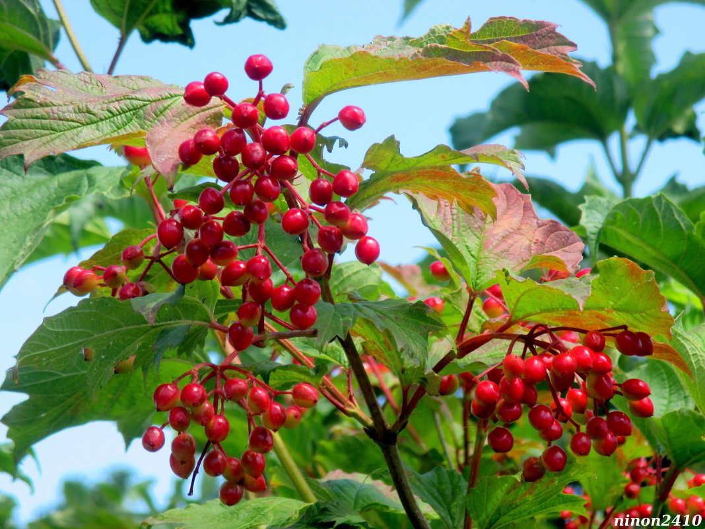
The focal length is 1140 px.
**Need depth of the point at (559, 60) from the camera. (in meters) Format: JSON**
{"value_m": 0.389}

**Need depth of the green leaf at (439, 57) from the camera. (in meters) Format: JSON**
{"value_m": 0.381}

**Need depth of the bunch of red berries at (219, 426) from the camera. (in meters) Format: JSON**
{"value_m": 0.408}

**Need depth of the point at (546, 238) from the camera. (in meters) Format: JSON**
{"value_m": 0.455}

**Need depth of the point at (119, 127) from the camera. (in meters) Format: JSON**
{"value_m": 0.388}

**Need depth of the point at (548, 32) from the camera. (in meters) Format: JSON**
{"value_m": 0.395}

